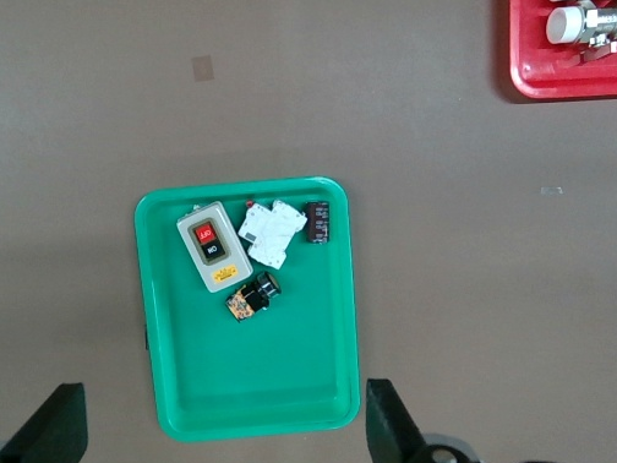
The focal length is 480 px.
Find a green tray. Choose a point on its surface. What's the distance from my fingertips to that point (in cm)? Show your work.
Where the fingertips would meet: pixel (228, 390), depth ≈ 16.4 cm
Green tray: pixel (277, 371), depth ≈ 63.7 cm
Forward = object depth - fingertip depth = 63.7 - 16.4 = 47.3 cm
Right of the fingertips ≈ 3.6 cm
Down from the fingertips ≈ 15.4 cm
Total distance = √(forward² + right² + down²) = √(47.3² + 3.6² + 15.4²) = 49.9 cm
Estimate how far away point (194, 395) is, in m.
0.640
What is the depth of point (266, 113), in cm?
59.6
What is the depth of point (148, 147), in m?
0.599
